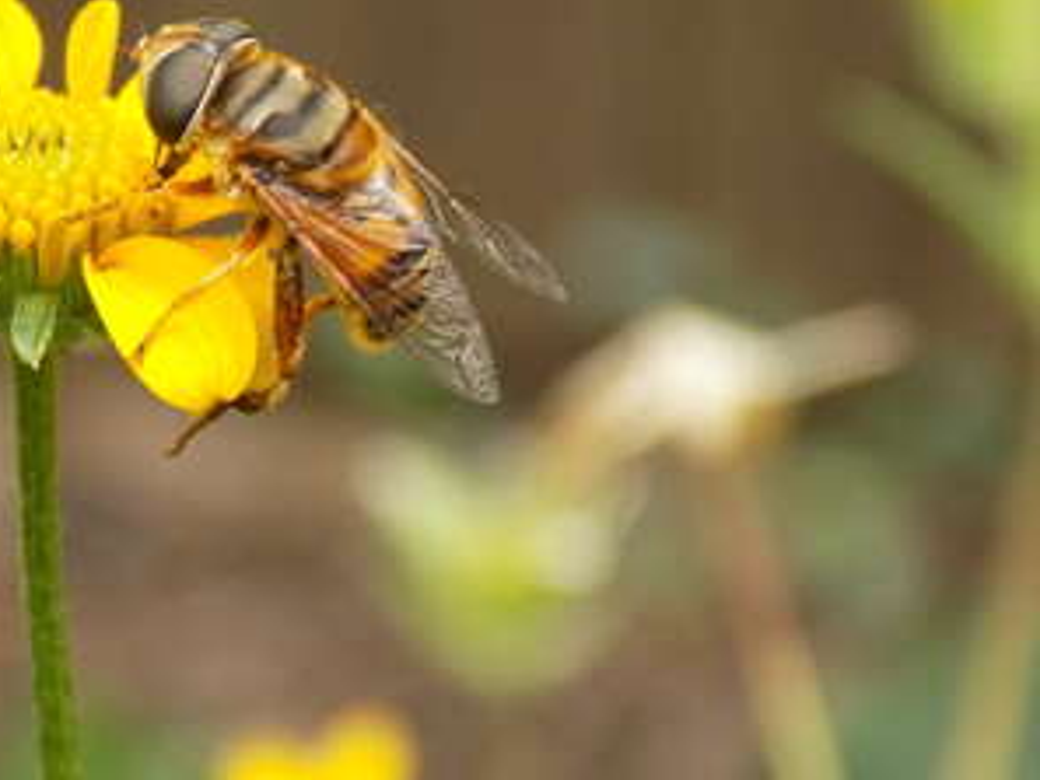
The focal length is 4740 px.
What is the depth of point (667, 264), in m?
0.280
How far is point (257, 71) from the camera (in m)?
0.156
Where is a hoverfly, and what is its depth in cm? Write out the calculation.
Location: (327, 204)
Edge pixels: (141, 40), (495, 362)
Apparent size = √((495 − 141)² + (362 − 40)²) = 479 px
True size ≈ 1.6 cm
Depth = focal length × true size / apparent size = 4740 × 1.6 / 479 = 15.8 cm
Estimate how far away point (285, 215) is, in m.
0.154
